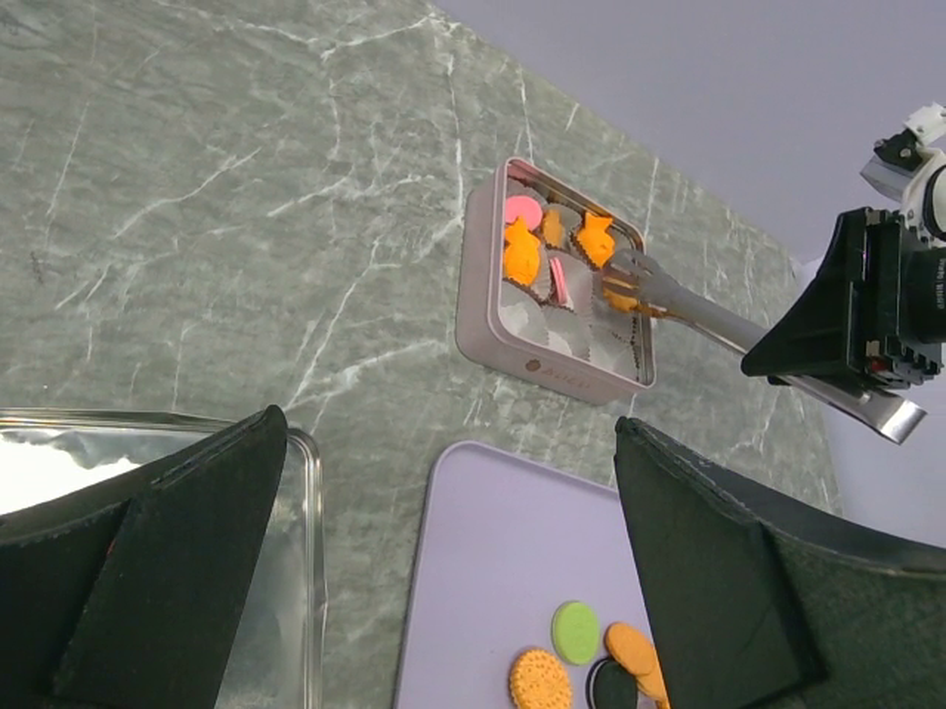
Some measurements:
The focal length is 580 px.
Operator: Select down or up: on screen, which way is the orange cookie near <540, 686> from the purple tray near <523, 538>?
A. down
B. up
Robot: A. down
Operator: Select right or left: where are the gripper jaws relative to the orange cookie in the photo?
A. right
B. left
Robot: B. left
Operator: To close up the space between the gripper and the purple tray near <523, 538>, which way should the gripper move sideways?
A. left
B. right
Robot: B. right
